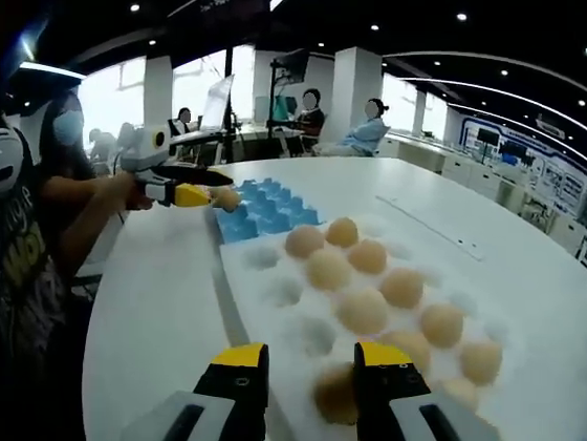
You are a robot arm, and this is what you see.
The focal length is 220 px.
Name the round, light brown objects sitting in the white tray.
Eggs
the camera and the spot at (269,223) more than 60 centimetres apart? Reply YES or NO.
NO
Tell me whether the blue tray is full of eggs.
No, the blue tray is mostly empty.
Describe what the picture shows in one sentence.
A gripper with yellow-tipped black fingers holds an egg over a white tray of brown eggs on a white table, while a masked person on the left uses another gripper near a blue tray and other people sit in the background.
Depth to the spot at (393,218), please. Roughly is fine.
40 centimetres
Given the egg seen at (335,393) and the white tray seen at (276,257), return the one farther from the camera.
the white tray
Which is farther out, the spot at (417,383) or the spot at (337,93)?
the spot at (337,93)
